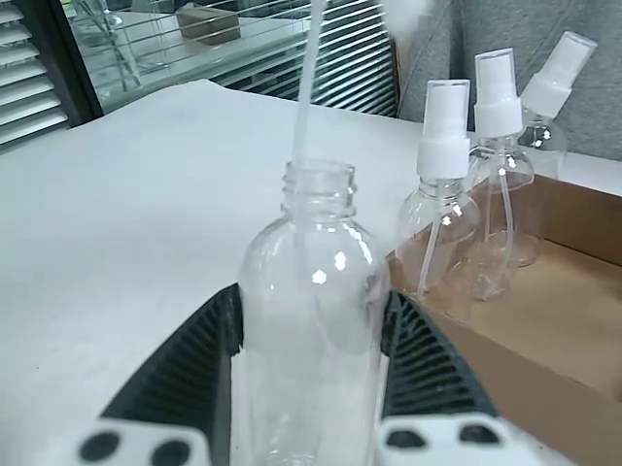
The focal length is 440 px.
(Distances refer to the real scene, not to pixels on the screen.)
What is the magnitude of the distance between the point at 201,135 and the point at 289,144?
0.128 m

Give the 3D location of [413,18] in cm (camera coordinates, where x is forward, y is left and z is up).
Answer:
(46.9, -9.9, 22.9)

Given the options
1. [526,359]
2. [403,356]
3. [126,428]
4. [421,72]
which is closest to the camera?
[126,428]

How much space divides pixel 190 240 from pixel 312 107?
0.320 meters

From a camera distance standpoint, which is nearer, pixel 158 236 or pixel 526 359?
pixel 526 359

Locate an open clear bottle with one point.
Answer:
[311, 302]

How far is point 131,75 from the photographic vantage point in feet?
2.401

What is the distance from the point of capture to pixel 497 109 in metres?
0.215

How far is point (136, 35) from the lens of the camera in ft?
2.367

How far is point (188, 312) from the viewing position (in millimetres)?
312

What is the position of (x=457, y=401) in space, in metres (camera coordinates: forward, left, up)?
(0.087, -0.027, -0.033)

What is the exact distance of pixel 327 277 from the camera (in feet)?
0.408

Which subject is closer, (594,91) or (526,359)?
(526,359)

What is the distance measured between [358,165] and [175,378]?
0.393 m

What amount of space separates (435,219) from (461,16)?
336mm

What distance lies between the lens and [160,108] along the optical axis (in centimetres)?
67.8

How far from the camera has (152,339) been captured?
29.3cm

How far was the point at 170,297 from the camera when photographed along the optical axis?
0.325 metres
